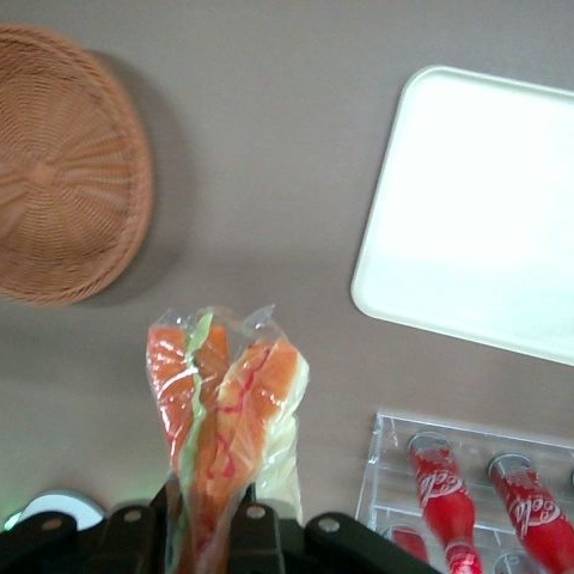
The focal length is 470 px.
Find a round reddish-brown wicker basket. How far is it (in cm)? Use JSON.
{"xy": [20, 154], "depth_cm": 53.2}
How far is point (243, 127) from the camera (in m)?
0.499
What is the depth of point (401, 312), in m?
0.521
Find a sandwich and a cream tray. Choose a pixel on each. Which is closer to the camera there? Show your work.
Sandwich: pixel (226, 411), depth ≈ 14.6 cm
Cream tray: pixel (512, 205), depth ≈ 47.5 cm
Compare the depths: 14.6 < 47.5
Answer: sandwich
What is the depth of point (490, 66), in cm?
44.8
